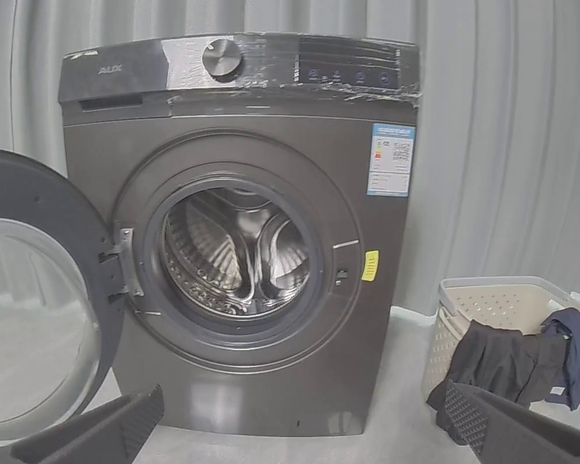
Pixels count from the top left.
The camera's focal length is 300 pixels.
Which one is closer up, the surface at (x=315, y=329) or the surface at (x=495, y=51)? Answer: The surface at (x=315, y=329)
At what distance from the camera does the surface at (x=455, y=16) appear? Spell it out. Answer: Eighty-two centimetres
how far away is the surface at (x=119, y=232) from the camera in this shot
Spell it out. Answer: Fifty centimetres
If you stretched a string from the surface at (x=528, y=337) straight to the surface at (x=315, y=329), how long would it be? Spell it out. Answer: Forty-six centimetres
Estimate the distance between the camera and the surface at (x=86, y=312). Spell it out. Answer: Thirty-seven centimetres
